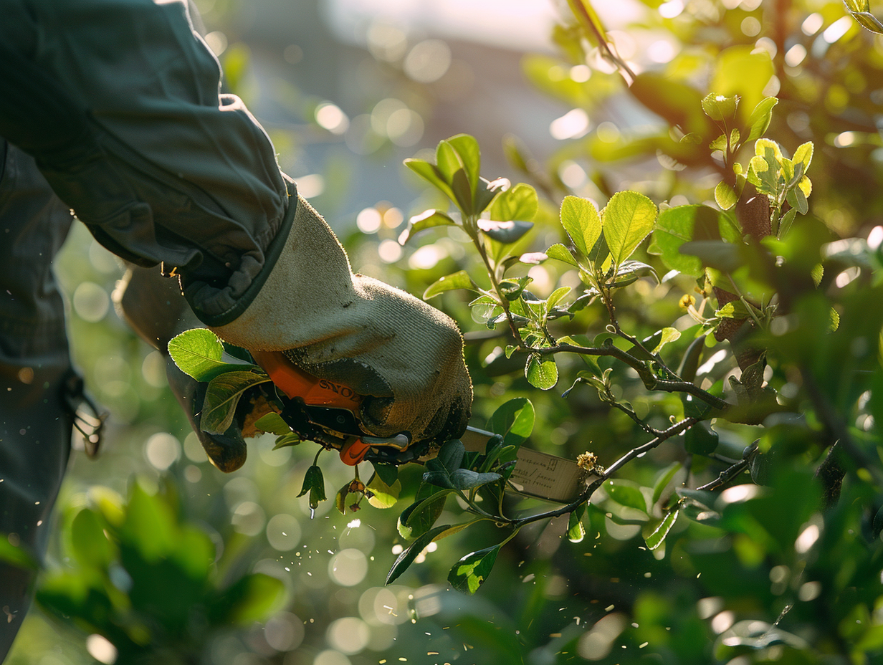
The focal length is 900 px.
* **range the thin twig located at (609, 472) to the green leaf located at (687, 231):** 13.9cm.
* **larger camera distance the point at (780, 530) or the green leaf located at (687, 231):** The green leaf located at (687, 231).
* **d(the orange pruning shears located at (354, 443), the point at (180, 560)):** 13.2cm.
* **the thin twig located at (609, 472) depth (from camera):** 49.2cm.
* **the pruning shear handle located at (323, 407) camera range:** 51.9cm.
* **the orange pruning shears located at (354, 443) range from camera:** 51.1cm.
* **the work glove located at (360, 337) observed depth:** 50.1cm.
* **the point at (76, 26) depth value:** 41.3cm.
